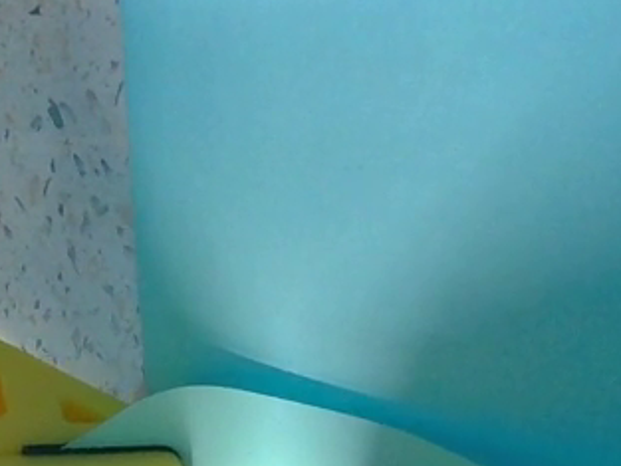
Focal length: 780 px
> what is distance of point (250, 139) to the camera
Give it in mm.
It's about 96 mm away.
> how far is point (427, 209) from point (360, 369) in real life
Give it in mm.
Approximately 21 mm.
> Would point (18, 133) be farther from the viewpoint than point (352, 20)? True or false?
True.
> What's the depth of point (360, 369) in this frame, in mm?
I'd estimate 88 mm.
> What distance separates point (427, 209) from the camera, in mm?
79 mm.
